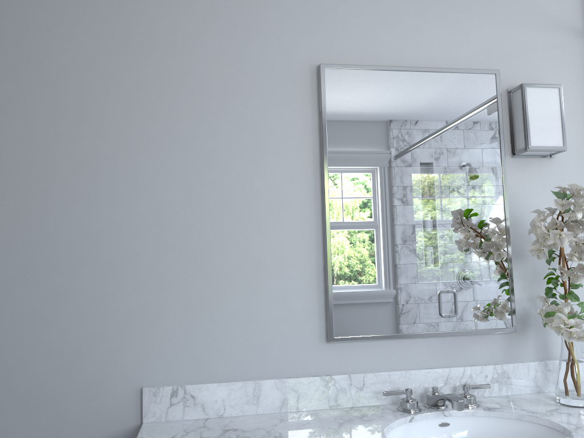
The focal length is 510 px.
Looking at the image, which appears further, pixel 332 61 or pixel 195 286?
pixel 332 61

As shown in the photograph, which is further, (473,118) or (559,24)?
(559,24)

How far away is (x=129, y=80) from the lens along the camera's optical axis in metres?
1.72

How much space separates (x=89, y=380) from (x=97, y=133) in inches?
31.5

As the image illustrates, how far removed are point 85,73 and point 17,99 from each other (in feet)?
0.76

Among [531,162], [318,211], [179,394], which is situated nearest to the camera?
[179,394]

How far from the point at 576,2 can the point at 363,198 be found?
47.9 inches

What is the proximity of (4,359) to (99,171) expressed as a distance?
0.66 m

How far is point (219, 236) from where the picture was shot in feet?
5.63

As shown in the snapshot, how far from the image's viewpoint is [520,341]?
73.1 inches

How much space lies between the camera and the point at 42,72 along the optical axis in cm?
168

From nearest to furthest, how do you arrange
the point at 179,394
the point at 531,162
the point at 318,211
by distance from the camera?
the point at 179,394 < the point at 318,211 < the point at 531,162

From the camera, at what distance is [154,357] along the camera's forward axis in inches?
65.0

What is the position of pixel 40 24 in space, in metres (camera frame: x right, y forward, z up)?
(-0.84, 1.69, 0.65)

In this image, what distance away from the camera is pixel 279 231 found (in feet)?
5.75

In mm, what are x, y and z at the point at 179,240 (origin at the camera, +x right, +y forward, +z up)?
(-378, 1696, -72)

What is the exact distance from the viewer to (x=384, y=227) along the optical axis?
1.78 metres

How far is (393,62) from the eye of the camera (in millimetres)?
1877

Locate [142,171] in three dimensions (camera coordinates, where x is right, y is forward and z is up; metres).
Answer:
(-0.50, 1.70, 0.16)

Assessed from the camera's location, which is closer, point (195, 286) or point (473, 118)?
point (195, 286)

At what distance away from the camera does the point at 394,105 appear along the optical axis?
72.2 inches

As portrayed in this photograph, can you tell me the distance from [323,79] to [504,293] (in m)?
1.01

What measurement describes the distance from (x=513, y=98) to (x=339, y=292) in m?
1.00
